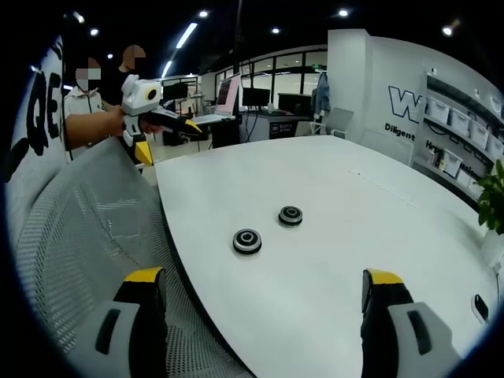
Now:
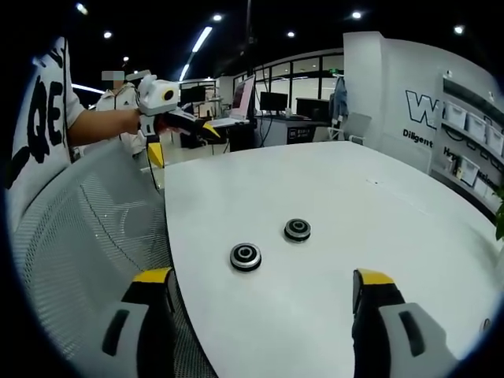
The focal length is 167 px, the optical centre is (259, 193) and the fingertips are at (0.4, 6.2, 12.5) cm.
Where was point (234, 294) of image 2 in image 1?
[238, 277]
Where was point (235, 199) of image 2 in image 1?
[229, 191]
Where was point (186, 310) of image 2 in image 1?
[196, 295]
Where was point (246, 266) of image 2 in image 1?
[248, 249]
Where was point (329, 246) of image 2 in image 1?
[320, 230]
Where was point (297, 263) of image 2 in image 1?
[293, 245]
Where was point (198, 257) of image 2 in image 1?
[202, 244]
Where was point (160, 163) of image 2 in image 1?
[148, 161]
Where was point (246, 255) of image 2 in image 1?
[248, 239]
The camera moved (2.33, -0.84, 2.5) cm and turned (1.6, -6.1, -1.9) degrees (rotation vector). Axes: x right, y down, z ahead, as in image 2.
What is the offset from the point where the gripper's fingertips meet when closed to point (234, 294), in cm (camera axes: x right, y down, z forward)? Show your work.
Same point in image 1: (238, 277)
Lens distortion: too large to triangulate
Estimated depth: about 17.4 cm
Right of the camera: about -3.1 cm
Down from the camera: about 12.4 cm
Offset = (right, down, depth) - fingertips = (-3.1, 12.4, 17.4) - (0.4, 6.2, 12.5) = (-3.5, 6.2, 4.9) cm
Between the fingers? no
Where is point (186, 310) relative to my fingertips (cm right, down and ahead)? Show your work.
Same point in image 1: (196, 295)
Lens distortion: too large to triangulate
Estimated depth: about 15.0 cm
Right of the camera: about -8.9 cm
Down from the camera: about 14.2 cm
Offset = (right, down, depth) - fingertips = (-8.9, 14.2, 15.0) - (0.4, 6.2, 12.5) = (-9.3, 8.0, 2.5) cm
Between the fingers? no
